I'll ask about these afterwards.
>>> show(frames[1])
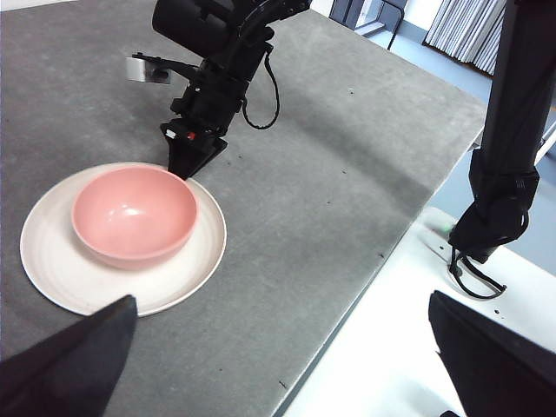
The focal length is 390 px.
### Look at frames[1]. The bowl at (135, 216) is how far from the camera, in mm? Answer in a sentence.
The bowl at (135, 216) has a depth from the camera of 467 millimetres.

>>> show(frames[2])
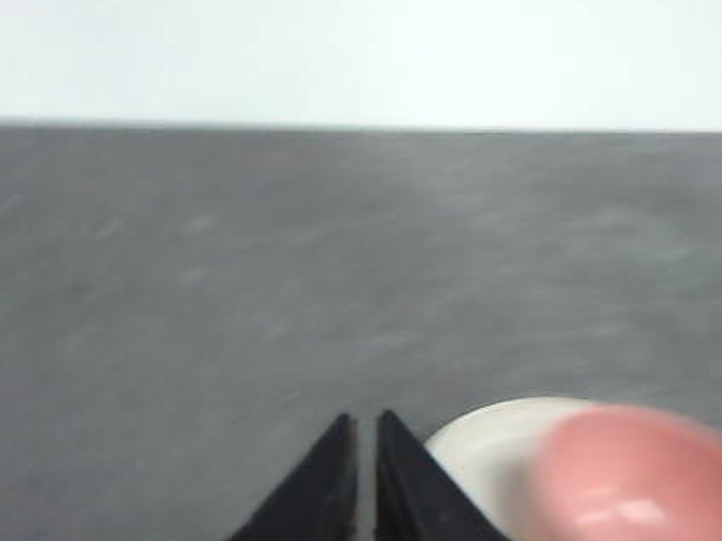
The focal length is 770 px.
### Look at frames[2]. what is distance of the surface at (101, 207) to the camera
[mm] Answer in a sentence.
Relative to the camera, the surface at (101, 207) sits at a depth of 602 millimetres.

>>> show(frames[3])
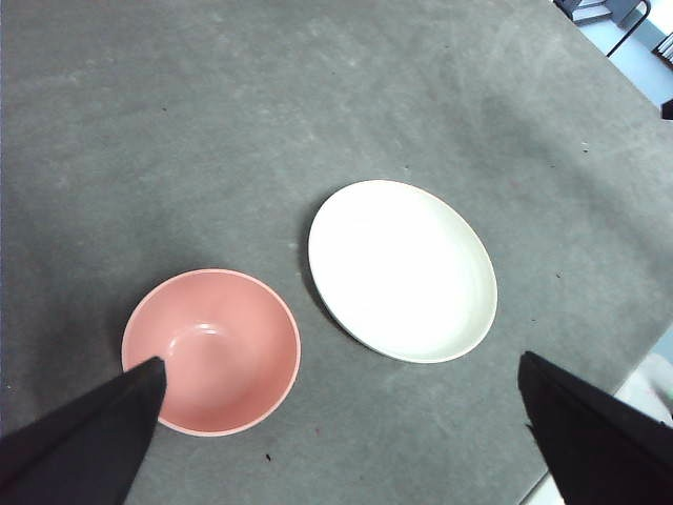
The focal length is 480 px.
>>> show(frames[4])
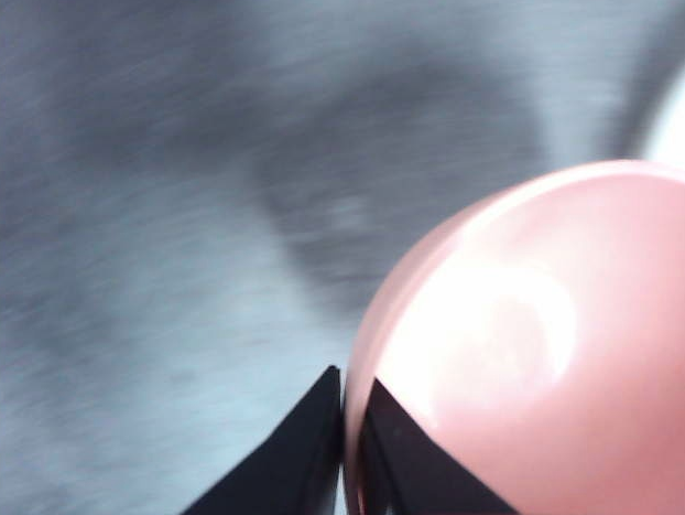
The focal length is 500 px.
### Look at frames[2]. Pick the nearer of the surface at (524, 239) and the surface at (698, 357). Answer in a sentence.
Looking at the surface at (524, 239) and the surface at (698, 357), what sits nearer the lens is the surface at (698, 357).

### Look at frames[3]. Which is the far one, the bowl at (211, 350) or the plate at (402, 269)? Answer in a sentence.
Between the bowl at (211, 350) and the plate at (402, 269), the more distant from the lens is the plate.

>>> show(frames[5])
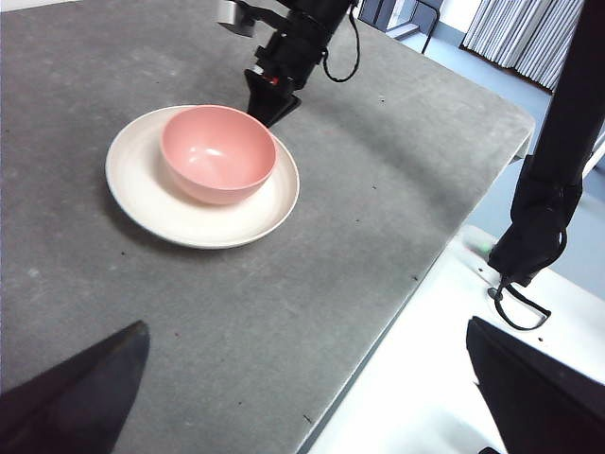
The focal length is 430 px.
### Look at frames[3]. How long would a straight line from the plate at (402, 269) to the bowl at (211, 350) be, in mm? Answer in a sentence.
The real-world distance between the plate at (402, 269) and the bowl at (211, 350) is approximately 209 millimetres.

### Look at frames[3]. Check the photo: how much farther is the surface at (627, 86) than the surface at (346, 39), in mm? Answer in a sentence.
The front-to-back separation from the surface at (346, 39) back to the surface at (627, 86) is 218 millimetres.

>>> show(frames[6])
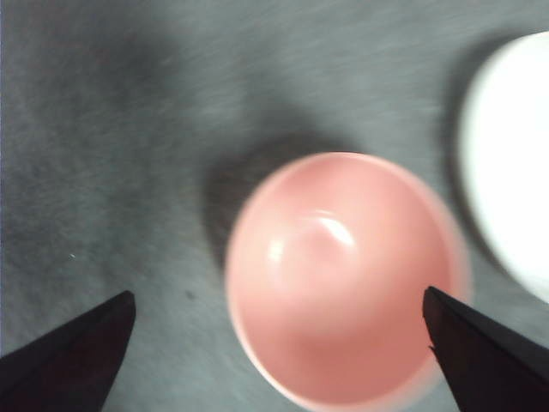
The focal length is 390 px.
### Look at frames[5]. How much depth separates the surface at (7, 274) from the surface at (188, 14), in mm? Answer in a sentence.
The camera's distance to the surface at (188, 14) is greater than its distance to the surface at (7, 274) by 474 millimetres.

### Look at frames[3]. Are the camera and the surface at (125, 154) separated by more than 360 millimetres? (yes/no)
Yes

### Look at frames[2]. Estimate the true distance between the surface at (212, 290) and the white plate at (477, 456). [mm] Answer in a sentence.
Measured point to point, the surface at (212, 290) and the white plate at (477, 456) are 215 millimetres apart.

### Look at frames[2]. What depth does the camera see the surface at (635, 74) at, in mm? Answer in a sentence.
The surface at (635, 74) has a depth from the camera of 921 millimetres.

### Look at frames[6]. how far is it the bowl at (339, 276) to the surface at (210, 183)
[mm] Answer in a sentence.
Going straight from the bowl at (339, 276) to the surface at (210, 183) covers 97 millimetres.

